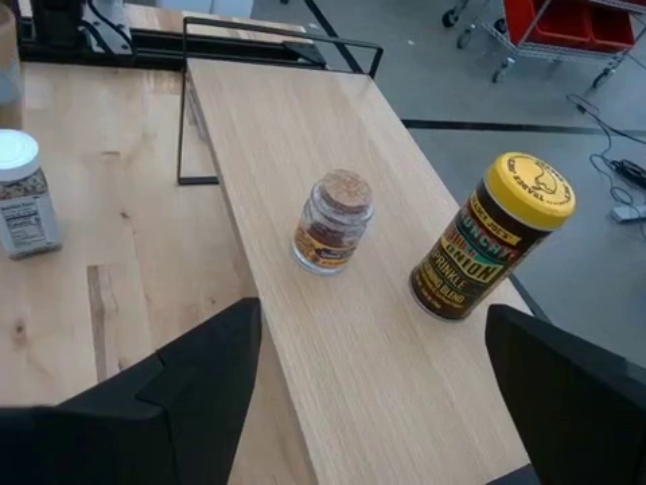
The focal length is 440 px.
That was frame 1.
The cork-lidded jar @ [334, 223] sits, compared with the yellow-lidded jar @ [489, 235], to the left in the photo.
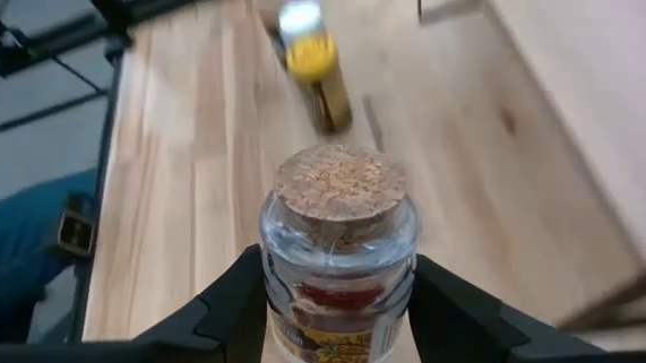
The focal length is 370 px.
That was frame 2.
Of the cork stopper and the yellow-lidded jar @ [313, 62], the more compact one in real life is the cork stopper.
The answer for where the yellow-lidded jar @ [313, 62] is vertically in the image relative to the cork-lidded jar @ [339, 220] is up.
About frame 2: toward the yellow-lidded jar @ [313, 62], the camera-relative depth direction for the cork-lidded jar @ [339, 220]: farther
